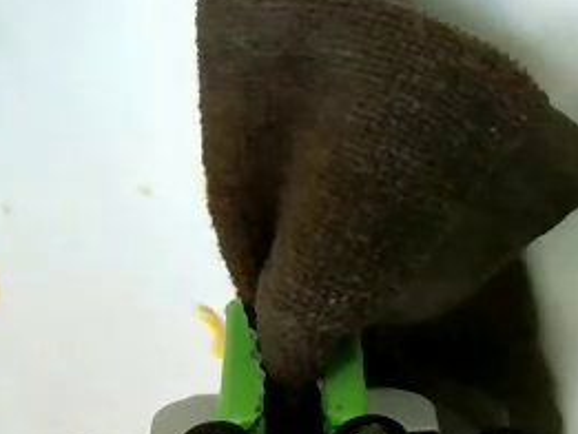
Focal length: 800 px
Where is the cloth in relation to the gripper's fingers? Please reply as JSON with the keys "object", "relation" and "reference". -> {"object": "cloth", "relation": "between", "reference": "gripper's fingers"}
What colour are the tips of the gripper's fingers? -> The gripper's fingertips are bright green.
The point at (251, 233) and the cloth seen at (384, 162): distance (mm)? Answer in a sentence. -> The direct distance between the point at (251, 233) and the cloth seen at (384, 162) works out to 27 millimetres.
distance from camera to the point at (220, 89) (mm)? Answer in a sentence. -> The point at (220, 89) has a depth from the camera of 131 millimetres.
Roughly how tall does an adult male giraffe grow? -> An adult male giraffe usually grows to about 5 to 5.5 metres tall.
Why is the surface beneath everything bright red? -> The surface isn't red; it's white or very pale.
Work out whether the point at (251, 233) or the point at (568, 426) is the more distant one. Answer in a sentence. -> Measured from the camera, the farther of the point at (251, 233) and the point at (568, 426) is the point at (568, 426).
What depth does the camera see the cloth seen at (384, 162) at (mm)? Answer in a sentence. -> The depth of the cloth seen at (384, 162) is 119 millimetres.
